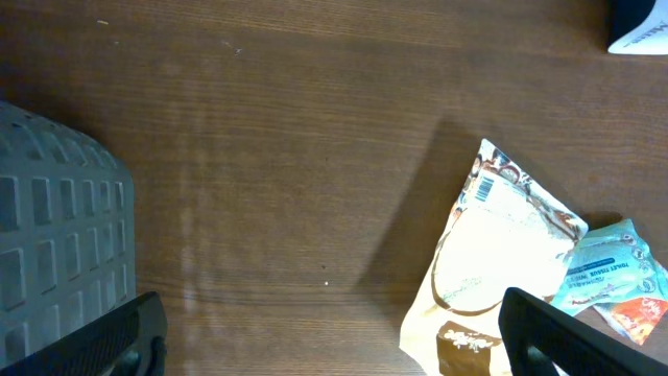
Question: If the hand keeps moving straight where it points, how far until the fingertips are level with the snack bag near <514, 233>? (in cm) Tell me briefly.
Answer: About 19.5 cm.

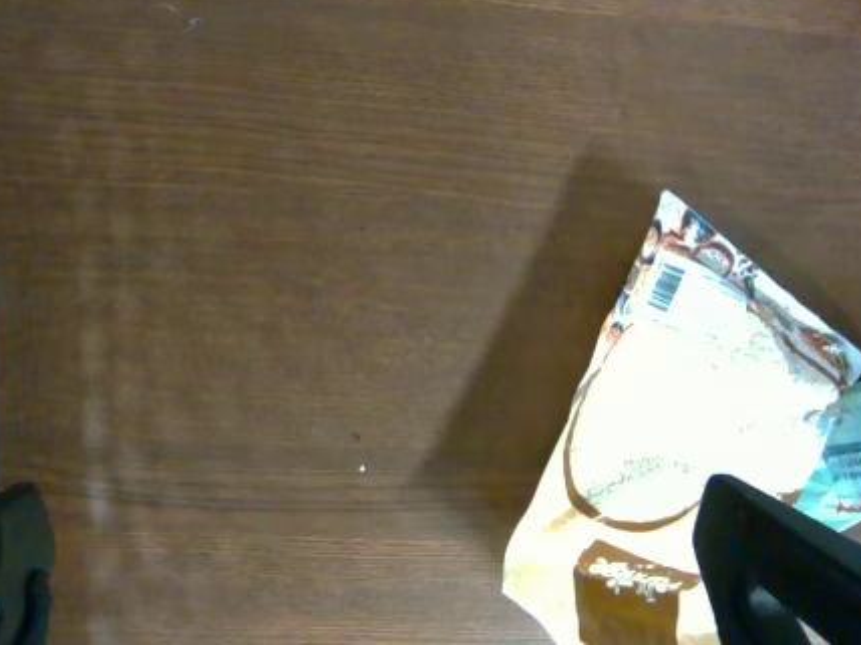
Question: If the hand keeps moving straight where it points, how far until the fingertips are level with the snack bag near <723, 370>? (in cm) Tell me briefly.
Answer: About 19.5 cm.

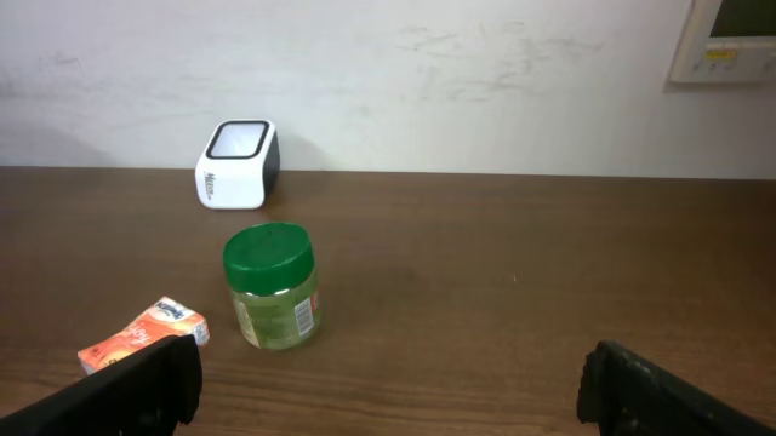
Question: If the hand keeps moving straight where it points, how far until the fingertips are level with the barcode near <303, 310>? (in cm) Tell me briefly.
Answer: About 17.4 cm.

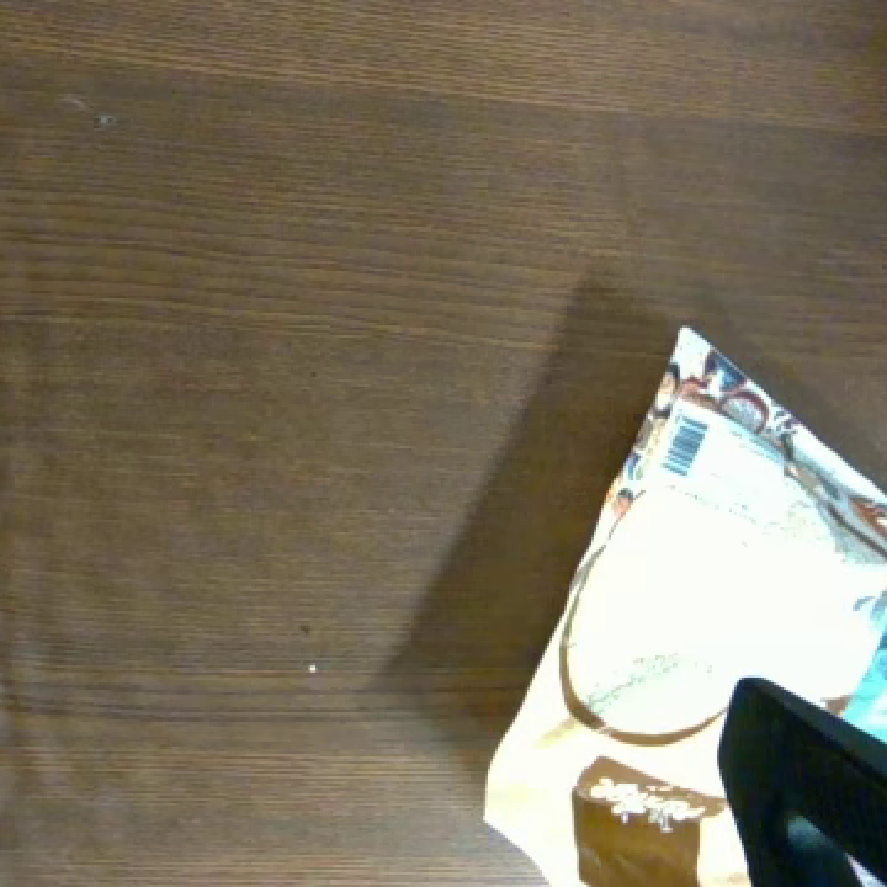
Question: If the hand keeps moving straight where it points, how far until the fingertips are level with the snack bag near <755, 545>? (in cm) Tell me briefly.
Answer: About 19.6 cm.

